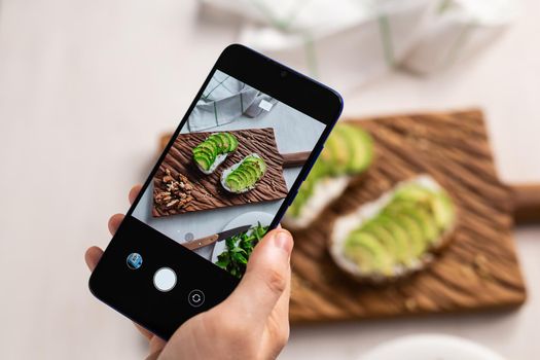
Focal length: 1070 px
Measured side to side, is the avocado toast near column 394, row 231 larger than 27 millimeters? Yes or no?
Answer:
Yes
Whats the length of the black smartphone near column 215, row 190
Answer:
Approximately 168 millimeters
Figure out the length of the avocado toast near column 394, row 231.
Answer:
Approximately 102 millimeters
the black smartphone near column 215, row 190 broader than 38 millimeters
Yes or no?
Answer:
Yes
